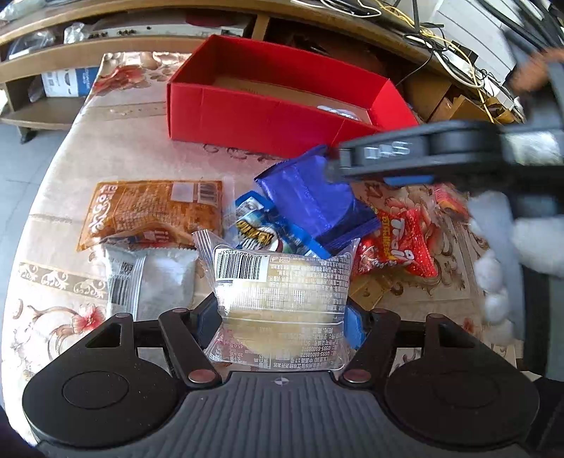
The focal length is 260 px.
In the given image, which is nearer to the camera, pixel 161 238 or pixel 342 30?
pixel 161 238

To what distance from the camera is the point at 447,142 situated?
8.5cm

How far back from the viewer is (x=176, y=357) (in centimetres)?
6.7

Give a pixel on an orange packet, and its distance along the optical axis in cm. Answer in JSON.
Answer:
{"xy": [155, 211], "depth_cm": 17.0}

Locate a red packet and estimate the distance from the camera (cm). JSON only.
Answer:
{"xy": [398, 243], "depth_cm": 23.3}

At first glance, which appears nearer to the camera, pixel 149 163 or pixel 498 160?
pixel 498 160

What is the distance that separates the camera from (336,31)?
1.102 ft

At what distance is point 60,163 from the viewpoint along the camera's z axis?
0.638 feet

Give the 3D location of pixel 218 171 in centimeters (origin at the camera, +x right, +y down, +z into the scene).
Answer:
(-6.0, -6.3, 23.9)

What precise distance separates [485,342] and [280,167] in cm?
31.2

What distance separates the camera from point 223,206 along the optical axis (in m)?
0.208

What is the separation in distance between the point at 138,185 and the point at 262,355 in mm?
170

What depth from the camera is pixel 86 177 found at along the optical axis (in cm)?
19.7

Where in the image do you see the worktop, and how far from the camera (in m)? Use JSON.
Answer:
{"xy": [116, 148], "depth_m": 0.223}

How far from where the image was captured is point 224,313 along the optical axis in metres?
0.118

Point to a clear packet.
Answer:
[280,303]

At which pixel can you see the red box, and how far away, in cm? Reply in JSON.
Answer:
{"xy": [268, 120], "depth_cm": 22.8}

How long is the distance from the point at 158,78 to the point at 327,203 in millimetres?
314

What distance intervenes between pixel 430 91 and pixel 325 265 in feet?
1.995

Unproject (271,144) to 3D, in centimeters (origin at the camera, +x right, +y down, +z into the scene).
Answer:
(-1.0, -9.4, 25.4)

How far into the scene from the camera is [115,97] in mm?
263

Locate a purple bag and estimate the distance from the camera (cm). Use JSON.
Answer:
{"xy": [314, 197], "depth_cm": 21.5}

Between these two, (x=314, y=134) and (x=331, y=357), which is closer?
(x=331, y=357)
